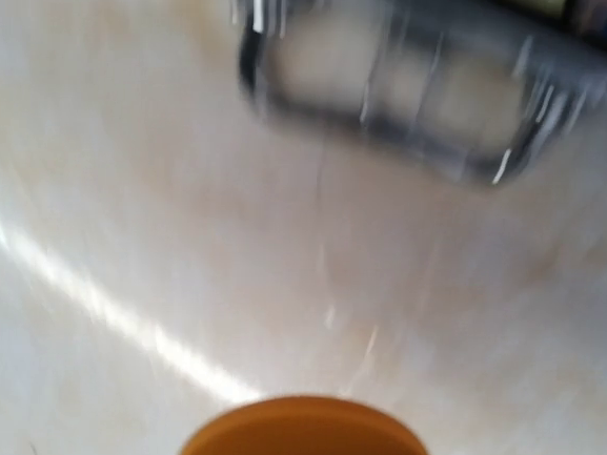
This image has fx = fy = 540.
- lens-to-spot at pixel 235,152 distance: 0.180 m
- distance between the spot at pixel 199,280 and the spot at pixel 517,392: 0.132 m
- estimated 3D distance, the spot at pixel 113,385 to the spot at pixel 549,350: 0.169 m
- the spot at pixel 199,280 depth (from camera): 0.185 m
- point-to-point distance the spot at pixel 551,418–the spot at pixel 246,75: 0.180 m
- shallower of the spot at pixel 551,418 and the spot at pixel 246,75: The spot at pixel 246,75
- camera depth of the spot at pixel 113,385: 0.188 m
